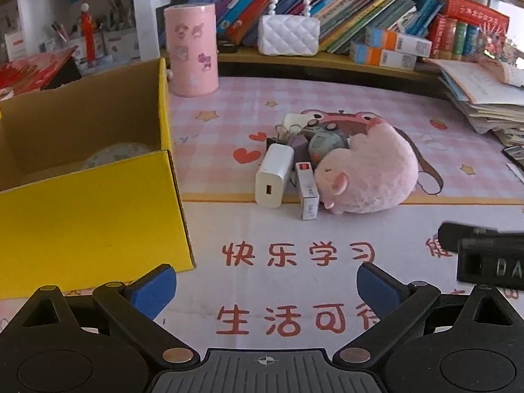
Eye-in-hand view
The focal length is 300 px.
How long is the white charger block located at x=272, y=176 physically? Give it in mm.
65
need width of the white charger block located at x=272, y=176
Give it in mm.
30
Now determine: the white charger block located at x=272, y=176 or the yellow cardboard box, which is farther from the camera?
white charger block
